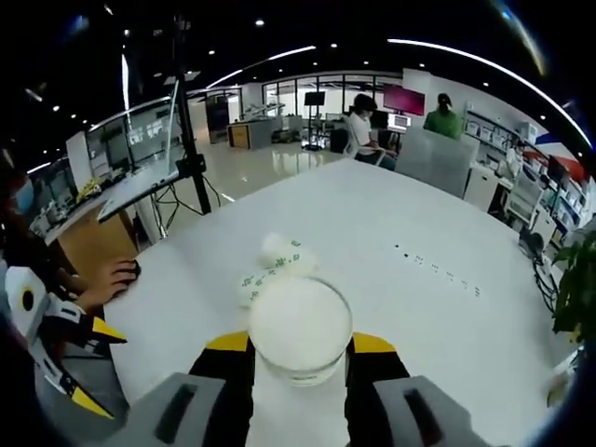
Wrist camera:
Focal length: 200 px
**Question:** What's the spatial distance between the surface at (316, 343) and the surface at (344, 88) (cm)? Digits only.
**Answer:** 547.1

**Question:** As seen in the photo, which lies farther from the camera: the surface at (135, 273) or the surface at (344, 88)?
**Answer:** surface at (344, 88)

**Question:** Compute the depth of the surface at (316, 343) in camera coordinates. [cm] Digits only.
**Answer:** 7.5

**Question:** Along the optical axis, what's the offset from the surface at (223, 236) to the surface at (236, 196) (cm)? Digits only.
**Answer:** 184.7

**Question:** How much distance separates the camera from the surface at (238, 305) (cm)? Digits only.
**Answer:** 30.2

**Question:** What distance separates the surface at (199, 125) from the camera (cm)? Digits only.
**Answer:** 507.1

